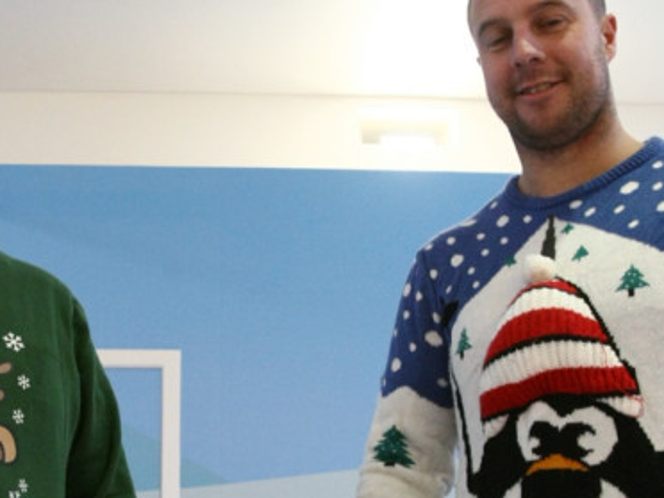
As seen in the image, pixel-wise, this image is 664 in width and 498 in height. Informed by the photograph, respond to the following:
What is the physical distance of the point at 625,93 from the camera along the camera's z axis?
4.27 m

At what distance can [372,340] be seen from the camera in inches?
145

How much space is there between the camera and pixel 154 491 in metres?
3.40

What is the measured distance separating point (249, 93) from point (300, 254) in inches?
26.6

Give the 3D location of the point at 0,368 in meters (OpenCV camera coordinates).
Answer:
(-0.43, 0.15, 1.43)

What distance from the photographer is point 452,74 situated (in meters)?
4.03

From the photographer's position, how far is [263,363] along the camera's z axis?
3.59 m

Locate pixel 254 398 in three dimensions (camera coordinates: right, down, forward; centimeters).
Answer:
(-24, 47, 355)

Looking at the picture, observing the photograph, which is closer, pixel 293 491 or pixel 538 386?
pixel 538 386

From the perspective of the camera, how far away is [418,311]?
1608 mm

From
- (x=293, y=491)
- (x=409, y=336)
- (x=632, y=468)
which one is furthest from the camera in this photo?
(x=293, y=491)

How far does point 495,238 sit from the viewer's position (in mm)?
1540

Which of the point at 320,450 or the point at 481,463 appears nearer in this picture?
the point at 481,463

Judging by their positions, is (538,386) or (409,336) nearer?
(538,386)

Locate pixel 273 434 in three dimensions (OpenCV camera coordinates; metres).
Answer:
(-0.18, 0.57, 3.50)

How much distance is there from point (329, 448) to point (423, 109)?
1.32 meters

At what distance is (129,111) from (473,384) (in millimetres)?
2743

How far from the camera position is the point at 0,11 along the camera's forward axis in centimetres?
352

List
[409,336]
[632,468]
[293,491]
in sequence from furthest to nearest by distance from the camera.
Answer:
[293,491] → [409,336] → [632,468]

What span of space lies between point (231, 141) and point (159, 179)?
1.01ft

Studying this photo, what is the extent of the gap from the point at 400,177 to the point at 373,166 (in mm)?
136

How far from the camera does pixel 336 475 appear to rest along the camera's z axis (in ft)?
11.5

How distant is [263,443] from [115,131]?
1.23 metres
